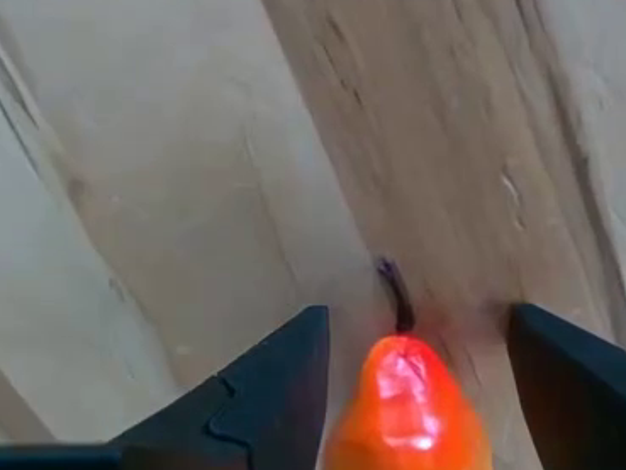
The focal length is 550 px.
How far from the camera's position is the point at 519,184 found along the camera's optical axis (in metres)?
0.085

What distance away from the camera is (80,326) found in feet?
0.362

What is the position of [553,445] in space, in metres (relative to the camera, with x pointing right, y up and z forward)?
(0.038, -0.033, 0.083)

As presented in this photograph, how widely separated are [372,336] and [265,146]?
0.040m

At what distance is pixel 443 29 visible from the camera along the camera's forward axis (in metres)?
0.077

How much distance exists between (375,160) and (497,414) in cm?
5.8

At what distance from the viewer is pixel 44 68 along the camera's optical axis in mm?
89

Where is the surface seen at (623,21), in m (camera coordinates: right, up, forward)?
(0.044, 0.030, 0.072)

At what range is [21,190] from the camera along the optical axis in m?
0.099

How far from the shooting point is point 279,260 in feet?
0.320

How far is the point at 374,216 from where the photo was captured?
0.298ft

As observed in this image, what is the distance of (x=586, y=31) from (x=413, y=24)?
2.5cm

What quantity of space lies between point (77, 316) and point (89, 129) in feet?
0.124

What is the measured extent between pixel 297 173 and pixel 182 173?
1.9 cm

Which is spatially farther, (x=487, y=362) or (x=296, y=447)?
(x=487, y=362)

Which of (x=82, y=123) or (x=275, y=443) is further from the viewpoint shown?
(x=82, y=123)

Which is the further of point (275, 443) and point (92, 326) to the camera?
point (92, 326)

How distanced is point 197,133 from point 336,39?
1.05 inches

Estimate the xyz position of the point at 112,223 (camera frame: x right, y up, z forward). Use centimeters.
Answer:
(-3.4, 0.2, 9.9)

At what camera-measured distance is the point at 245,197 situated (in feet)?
0.305

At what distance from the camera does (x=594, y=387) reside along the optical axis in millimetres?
70
